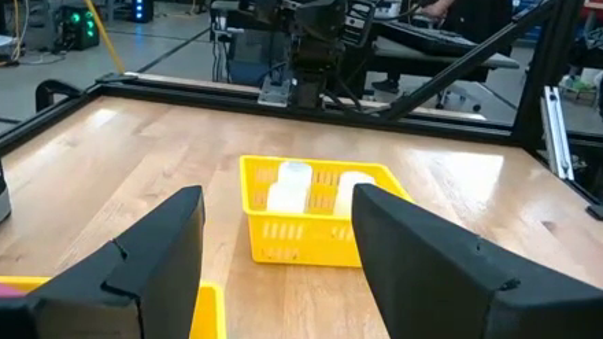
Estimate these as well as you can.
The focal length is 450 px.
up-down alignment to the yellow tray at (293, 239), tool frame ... 0.165 metres down
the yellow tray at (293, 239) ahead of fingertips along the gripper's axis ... 0.220 metres
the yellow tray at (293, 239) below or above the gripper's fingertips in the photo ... below
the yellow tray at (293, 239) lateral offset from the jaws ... 0.036 metres right
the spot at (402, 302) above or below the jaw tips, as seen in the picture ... below
